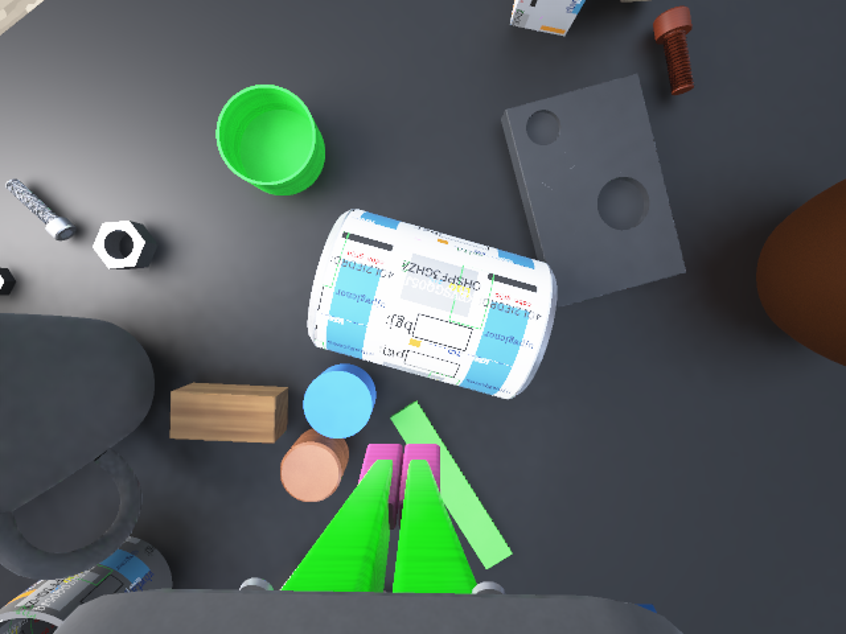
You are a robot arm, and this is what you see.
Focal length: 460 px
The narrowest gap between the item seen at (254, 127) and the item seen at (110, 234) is 7 cm.
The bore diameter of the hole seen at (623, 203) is 3 cm.
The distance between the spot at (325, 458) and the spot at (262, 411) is 4 cm.
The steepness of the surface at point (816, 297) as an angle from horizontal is 86 deg.
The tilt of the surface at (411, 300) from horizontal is 0 deg.
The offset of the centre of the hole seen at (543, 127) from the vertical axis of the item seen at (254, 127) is 15 cm.
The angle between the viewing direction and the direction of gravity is 3 deg.
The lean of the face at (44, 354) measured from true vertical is 3 deg.
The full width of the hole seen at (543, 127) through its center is 2 cm.
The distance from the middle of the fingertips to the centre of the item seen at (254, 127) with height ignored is 15 cm.
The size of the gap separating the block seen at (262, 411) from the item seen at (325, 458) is 1 cm.
